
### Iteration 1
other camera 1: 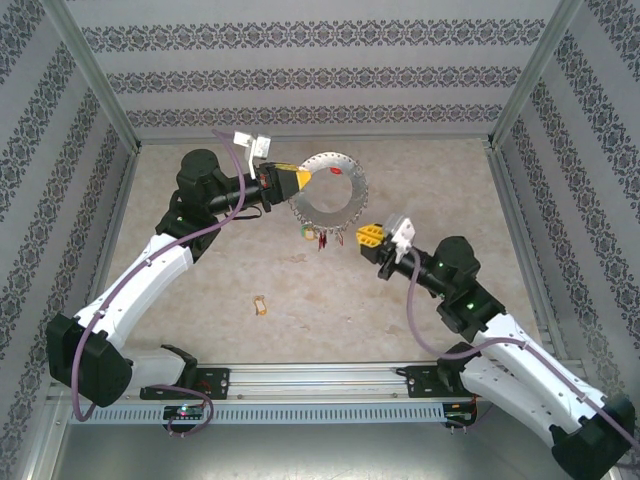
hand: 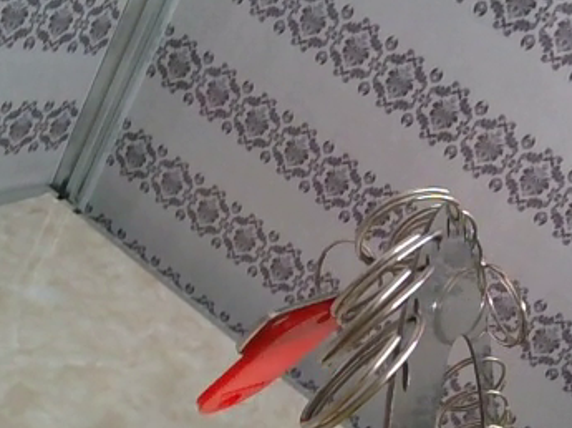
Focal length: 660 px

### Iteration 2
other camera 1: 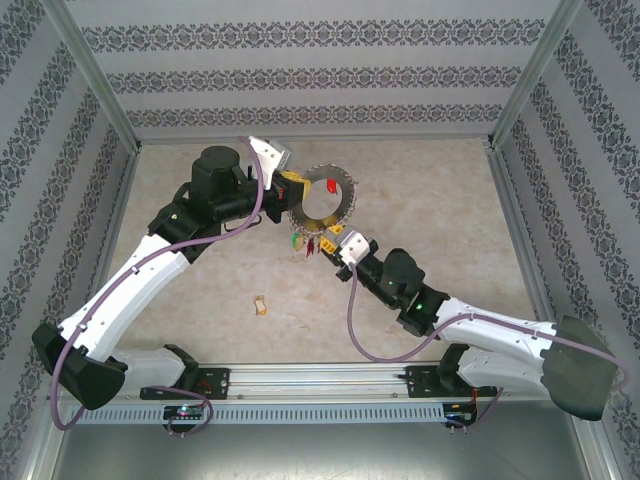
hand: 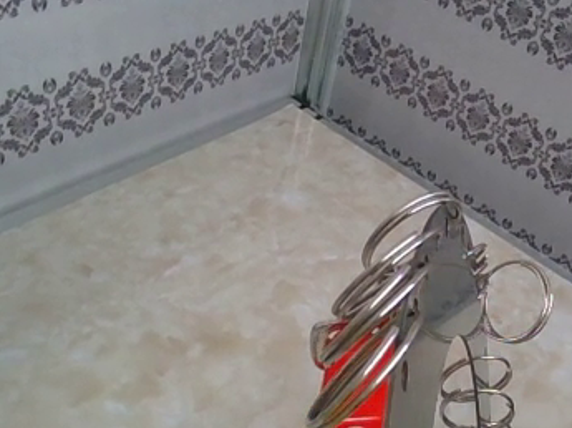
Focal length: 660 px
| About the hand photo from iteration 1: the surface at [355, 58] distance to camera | 729 mm |
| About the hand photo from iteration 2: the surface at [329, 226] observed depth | 697 mm |
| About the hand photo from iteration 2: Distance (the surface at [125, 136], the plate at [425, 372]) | 683 mm |
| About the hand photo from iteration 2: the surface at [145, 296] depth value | 588 mm |
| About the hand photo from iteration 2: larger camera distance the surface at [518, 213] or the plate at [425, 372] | the surface at [518, 213] |
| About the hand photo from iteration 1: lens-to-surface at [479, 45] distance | 669 mm |
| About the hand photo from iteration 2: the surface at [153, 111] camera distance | 751 mm |
